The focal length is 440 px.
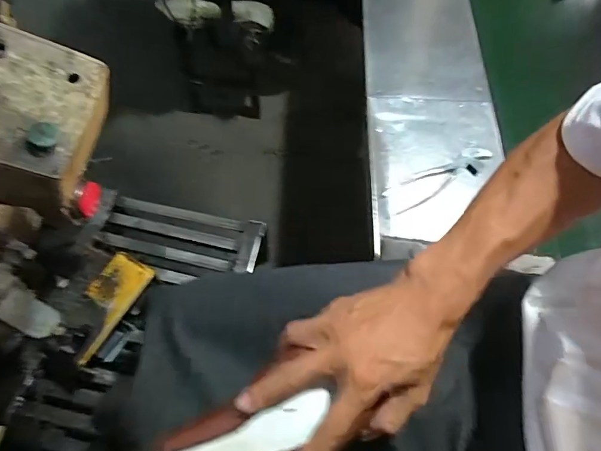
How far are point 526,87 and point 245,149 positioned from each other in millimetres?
1418

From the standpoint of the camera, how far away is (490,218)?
393 mm

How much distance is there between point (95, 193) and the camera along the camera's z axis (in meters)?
0.897

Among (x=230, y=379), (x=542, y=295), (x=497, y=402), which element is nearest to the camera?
(x=542, y=295)

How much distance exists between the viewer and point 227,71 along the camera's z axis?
5.286 feet

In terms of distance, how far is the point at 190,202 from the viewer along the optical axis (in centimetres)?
166.6

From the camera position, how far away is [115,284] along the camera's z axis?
95.0 centimetres

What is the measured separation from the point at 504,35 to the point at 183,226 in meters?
1.632

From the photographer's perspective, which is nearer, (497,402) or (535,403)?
(535,403)

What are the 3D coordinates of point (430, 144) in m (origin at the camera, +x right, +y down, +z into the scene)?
(0.221, -0.143, 0.756)

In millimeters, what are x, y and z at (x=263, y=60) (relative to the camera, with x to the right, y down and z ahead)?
(-133, -591, 1512)

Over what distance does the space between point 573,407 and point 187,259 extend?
0.959 m

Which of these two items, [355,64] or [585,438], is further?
[355,64]

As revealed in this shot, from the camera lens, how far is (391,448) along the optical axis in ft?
1.441

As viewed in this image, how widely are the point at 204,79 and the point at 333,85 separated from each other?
501 mm

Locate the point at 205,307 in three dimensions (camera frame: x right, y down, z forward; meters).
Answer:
(-0.118, 0.098, 0.561)

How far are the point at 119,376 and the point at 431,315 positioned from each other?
89.1 centimetres

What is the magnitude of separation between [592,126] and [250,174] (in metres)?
1.382

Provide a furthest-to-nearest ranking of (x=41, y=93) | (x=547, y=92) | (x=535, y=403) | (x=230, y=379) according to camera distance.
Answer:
(x=547, y=92) > (x=41, y=93) > (x=230, y=379) > (x=535, y=403)

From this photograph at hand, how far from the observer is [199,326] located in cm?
54.3

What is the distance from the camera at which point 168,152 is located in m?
1.539

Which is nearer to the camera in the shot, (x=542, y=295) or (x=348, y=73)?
(x=542, y=295)

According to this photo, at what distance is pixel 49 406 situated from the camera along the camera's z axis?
3.221 ft
